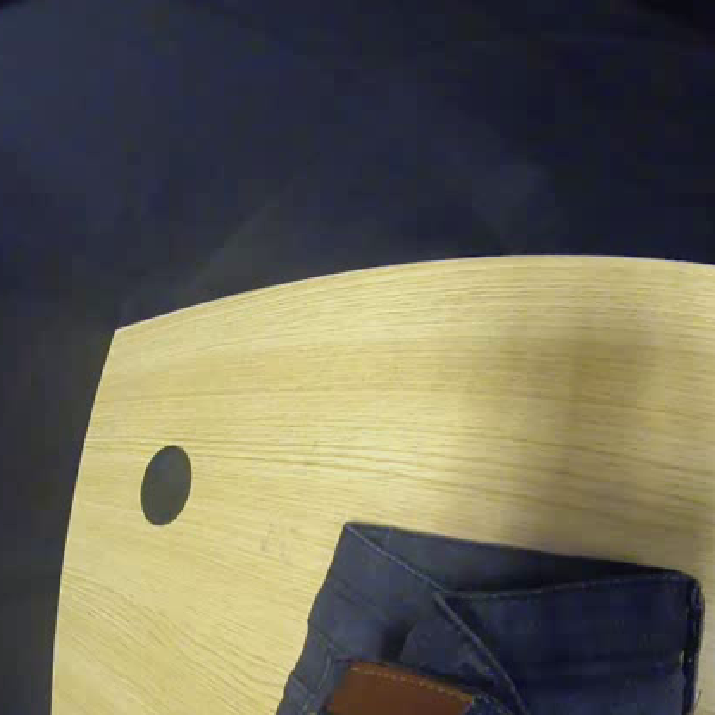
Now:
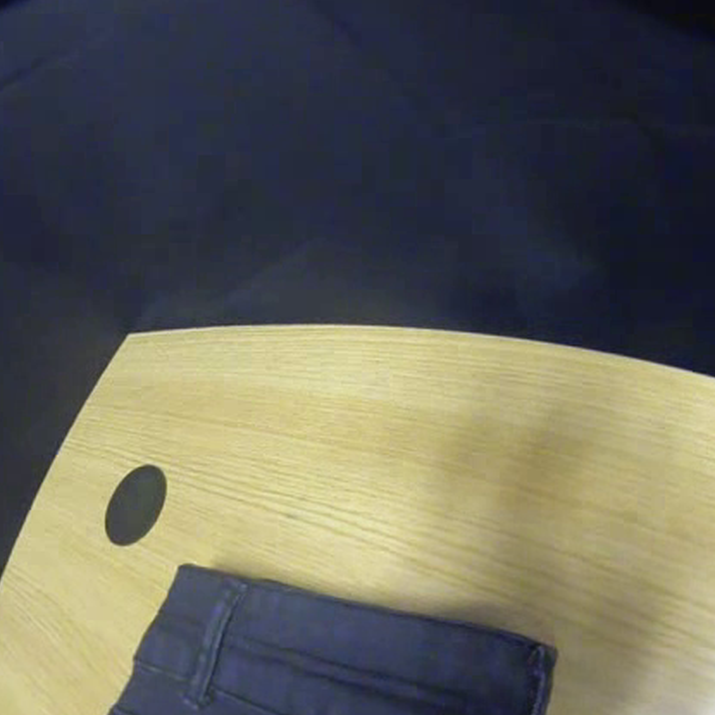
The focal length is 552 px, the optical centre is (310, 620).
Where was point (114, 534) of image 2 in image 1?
[152, 517]
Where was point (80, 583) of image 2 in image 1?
[132, 568]
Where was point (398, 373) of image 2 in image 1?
[376, 311]
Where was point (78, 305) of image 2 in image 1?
[56, 315]
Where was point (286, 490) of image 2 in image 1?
[302, 441]
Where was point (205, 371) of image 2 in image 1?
[196, 347]
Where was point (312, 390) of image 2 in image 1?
[301, 344]
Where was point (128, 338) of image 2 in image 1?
[116, 334]
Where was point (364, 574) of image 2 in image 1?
[393, 504]
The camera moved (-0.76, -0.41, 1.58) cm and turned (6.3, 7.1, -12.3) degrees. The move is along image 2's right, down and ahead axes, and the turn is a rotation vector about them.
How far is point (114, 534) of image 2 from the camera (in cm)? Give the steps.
Match in image 1: (152, 517)
Lens distortion: too large to triangulate
Depth by eye ≈ 34.5 cm
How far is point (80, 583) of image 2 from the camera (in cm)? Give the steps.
Match in image 1: (132, 568)
Lens distortion: too large to triangulate
Depth by eye ≈ 35.4 cm
